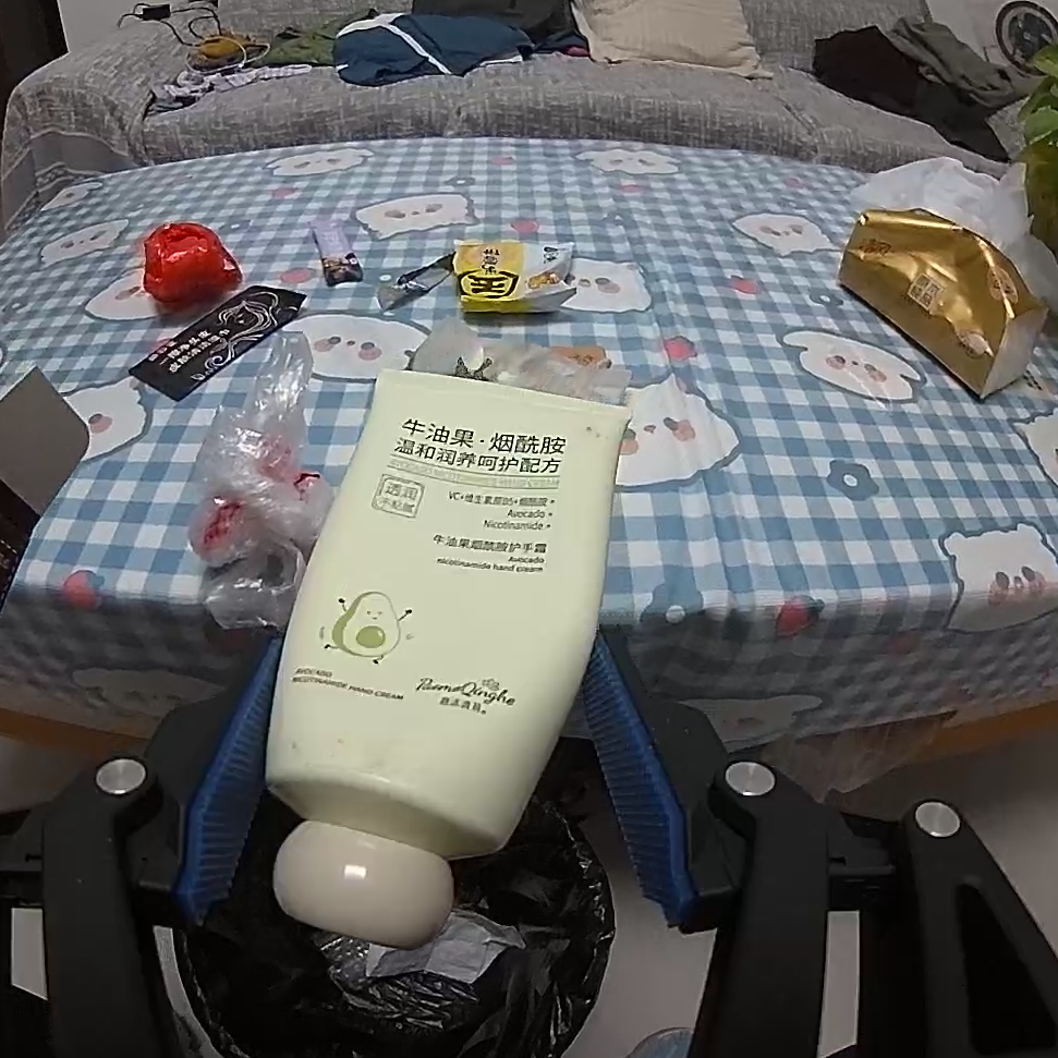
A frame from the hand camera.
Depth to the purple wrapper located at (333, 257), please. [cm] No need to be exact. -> roughly 48 centimetres
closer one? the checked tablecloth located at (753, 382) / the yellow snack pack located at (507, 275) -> the checked tablecloth
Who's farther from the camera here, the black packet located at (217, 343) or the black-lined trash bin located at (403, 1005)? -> the black-lined trash bin
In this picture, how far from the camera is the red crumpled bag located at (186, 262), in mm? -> roughly 424 millimetres
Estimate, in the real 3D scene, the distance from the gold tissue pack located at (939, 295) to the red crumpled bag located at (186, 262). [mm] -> roughly 538 millimetres
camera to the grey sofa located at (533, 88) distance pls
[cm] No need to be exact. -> roughly 102 centimetres
